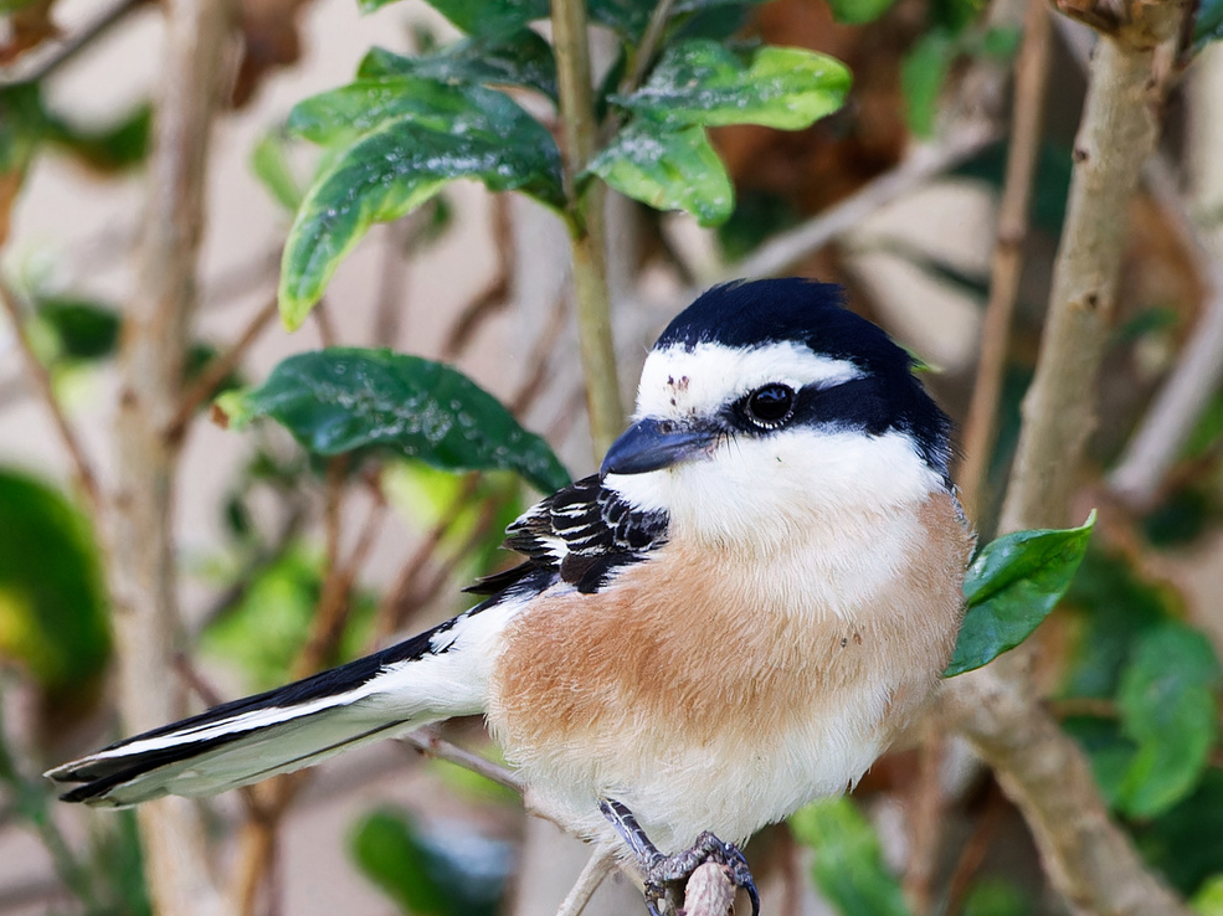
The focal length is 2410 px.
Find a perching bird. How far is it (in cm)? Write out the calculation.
Position in the image: (671, 605)
Edges: (87, 802), (944, 461)
Size in the image = √((944 − 87)² + (802 − 461)²) = 922 px
Real size ≈ 11.4 cm
Distance from the camera = focal length × real size ÷ size in the image = 2410 × 11.4 ÷ 922 = 29.8 cm
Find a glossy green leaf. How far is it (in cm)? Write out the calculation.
Position in the image: (401, 412)
Edges: (265, 382), (568, 473)
Size in the image = √((568 − 265)² + (473 − 382)²) = 316 px
Real size ≈ 4.0 cm
Distance from the camera = focal length × real size ÷ size in the image = 2410 × 4.0 ÷ 316 = 30.5 cm
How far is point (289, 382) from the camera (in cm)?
29.7
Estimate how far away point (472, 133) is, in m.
0.288
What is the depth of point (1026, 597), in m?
0.284
